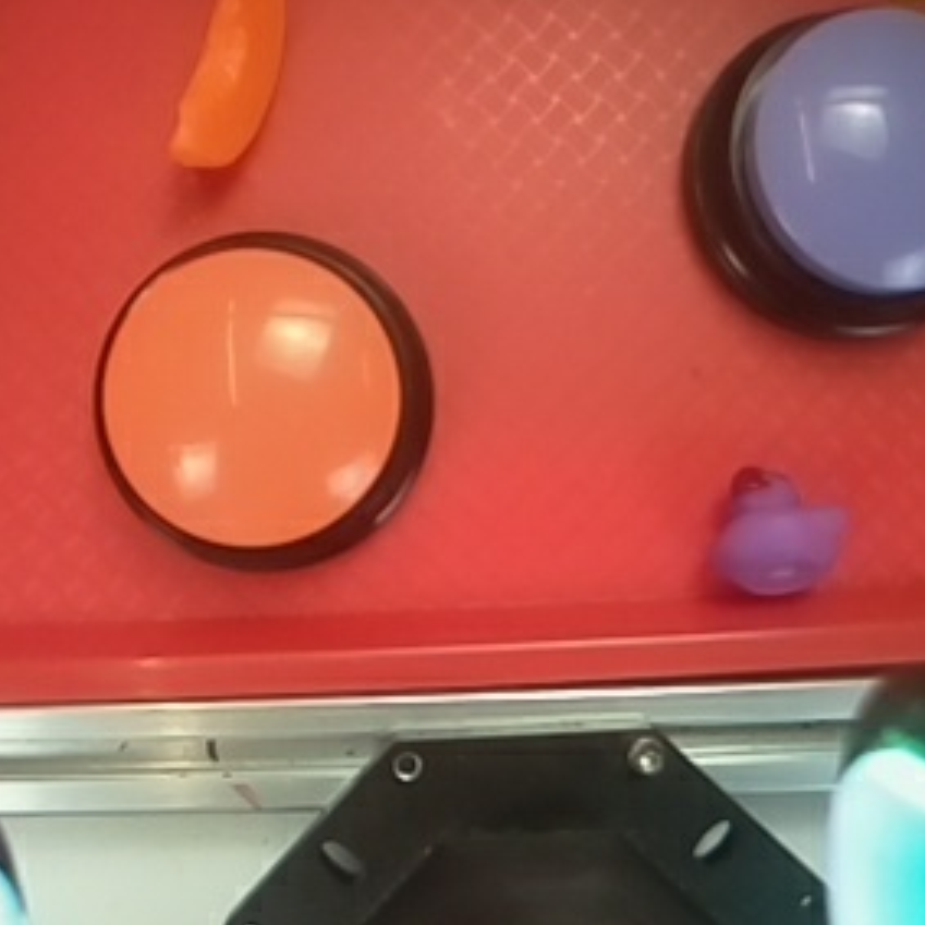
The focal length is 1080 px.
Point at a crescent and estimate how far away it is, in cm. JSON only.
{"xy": [236, 53], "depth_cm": 27.5}
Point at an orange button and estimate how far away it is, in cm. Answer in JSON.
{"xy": [263, 393], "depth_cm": 26.2}
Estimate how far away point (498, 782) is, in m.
0.272
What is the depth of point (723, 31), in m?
0.297
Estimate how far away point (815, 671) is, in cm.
28.7
